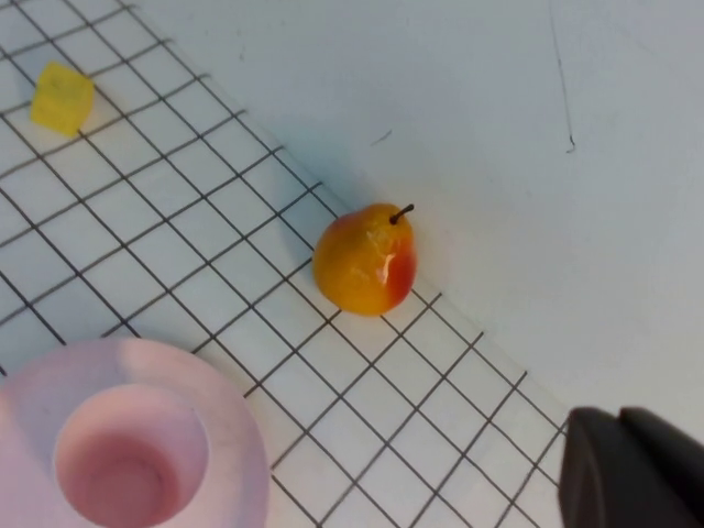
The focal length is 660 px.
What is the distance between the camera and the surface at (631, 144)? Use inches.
about 15.6 inches
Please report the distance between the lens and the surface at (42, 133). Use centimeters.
about 54.5 centimeters
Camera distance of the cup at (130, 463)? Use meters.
about 0.413 meters
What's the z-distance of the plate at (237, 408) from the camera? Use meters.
about 0.477 meters
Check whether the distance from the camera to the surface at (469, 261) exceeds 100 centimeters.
nope
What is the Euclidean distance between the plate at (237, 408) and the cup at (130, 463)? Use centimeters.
about 8.7 centimeters
